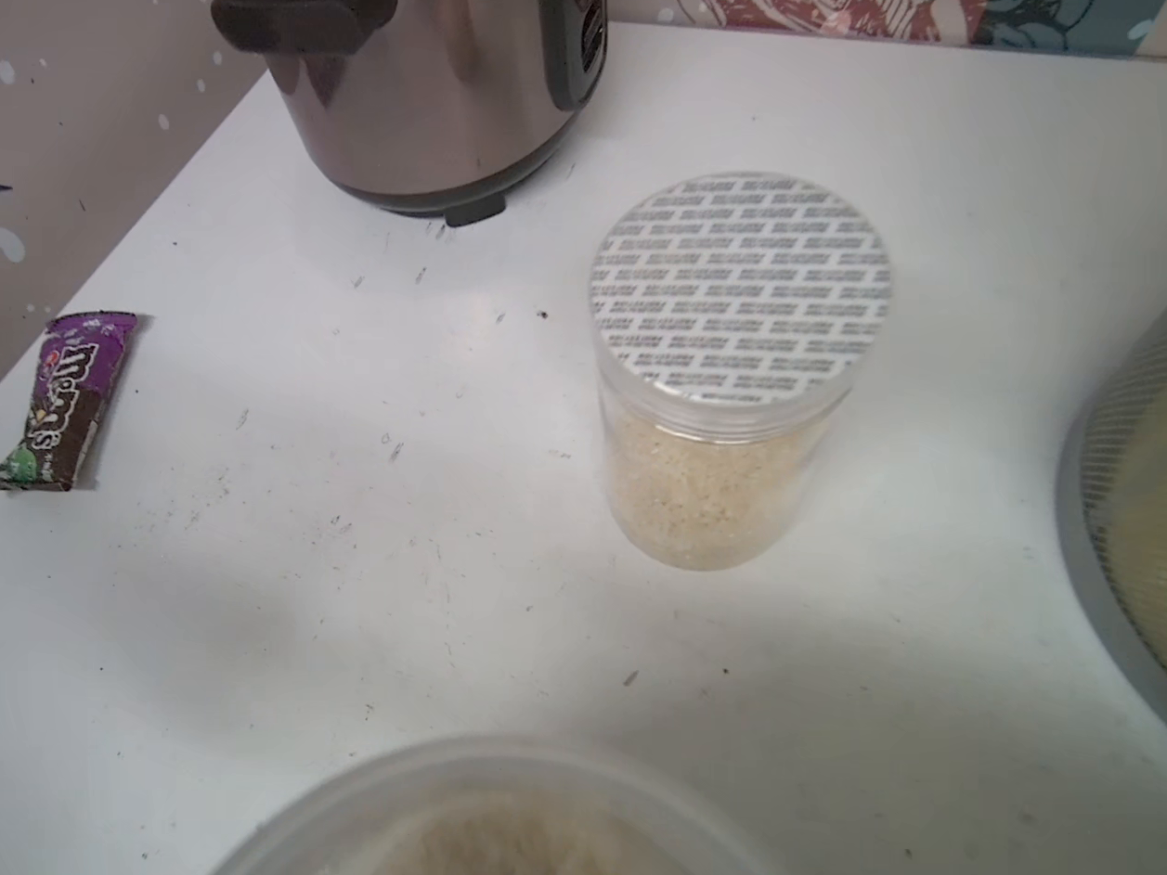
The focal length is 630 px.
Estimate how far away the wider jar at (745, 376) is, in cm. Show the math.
Actual span ≈ 7.2 cm
Edge pixels: (592, 307), (829, 414)
Span in pixels = √((829 − 592)² + (414 − 307)²) = 260 px
Distance from the camera = focal length × actual span ÷ span in pixels = 630 × 7.2 ÷ 260 = 17.4 cm
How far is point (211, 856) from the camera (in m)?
0.26
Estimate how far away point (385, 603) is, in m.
0.29
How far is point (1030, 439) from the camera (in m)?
0.27
